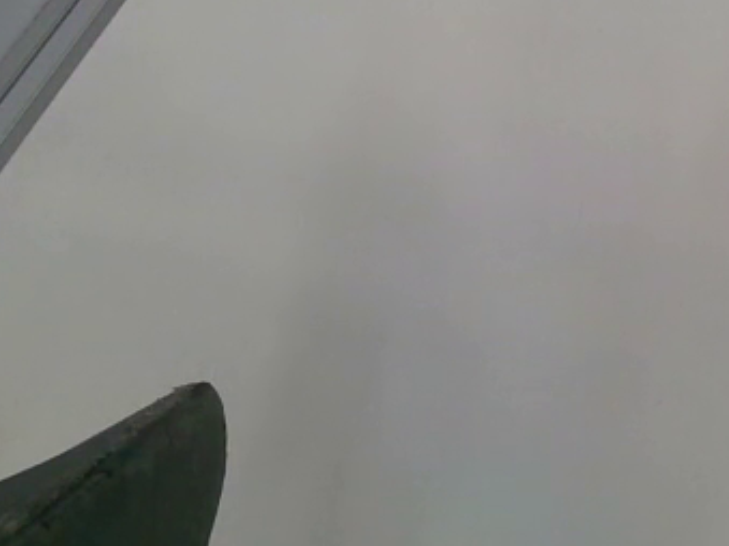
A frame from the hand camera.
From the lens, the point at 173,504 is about 12.8 cm away.
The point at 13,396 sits 26.7 cm from the camera.
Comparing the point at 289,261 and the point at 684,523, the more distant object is the point at 289,261.
